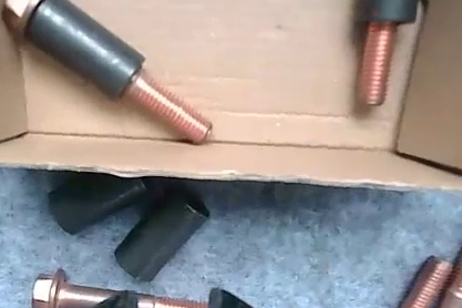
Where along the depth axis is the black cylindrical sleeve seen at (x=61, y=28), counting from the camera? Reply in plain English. 15 centimetres.
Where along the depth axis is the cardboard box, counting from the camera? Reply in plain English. 16 centimetres.
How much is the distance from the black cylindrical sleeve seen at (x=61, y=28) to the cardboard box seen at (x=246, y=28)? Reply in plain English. ~6 centimetres
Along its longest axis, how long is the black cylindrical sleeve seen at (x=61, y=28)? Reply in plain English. 3 centimetres end to end.
